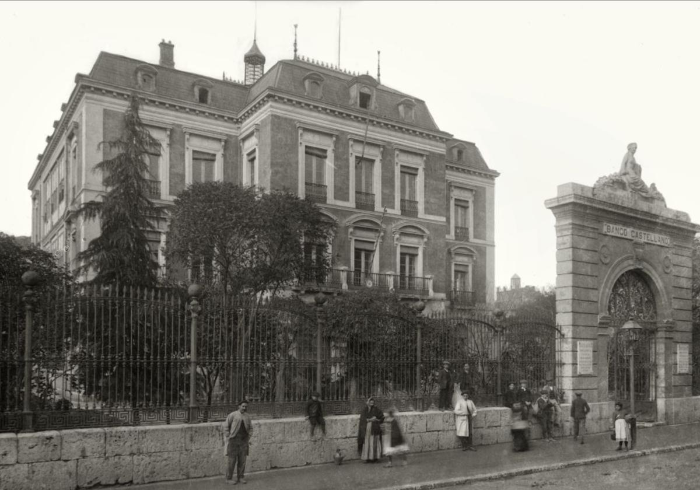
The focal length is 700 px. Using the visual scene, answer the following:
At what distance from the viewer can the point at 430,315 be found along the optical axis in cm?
1695

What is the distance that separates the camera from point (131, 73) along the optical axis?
31.1 m

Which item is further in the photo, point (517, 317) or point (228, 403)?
point (517, 317)

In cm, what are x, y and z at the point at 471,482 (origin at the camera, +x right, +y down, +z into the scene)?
(199, 389, 1147)

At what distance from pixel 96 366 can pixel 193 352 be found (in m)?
1.58

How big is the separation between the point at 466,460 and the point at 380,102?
25087 millimetres

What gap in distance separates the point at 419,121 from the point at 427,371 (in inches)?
942

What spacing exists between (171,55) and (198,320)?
27265 millimetres

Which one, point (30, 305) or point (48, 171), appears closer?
point (30, 305)

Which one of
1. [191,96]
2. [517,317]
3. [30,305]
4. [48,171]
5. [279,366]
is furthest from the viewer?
[48,171]

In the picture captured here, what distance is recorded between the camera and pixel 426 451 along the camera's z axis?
14.6m

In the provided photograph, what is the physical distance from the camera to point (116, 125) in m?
29.9

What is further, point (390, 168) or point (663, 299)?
point (390, 168)

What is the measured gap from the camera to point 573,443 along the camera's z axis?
16.0 meters

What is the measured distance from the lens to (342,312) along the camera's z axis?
19.8 metres

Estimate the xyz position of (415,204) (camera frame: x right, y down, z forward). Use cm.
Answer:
(338, -210, 3634)

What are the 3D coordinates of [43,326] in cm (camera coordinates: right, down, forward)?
(-480, 128, 1097)

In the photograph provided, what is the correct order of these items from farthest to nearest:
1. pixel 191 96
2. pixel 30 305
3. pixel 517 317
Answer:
pixel 191 96
pixel 517 317
pixel 30 305

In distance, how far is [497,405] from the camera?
16.3 metres

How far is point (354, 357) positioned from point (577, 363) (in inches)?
258

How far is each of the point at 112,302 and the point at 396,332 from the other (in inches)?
238

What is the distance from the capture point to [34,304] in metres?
10.6

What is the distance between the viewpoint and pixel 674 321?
1998 centimetres
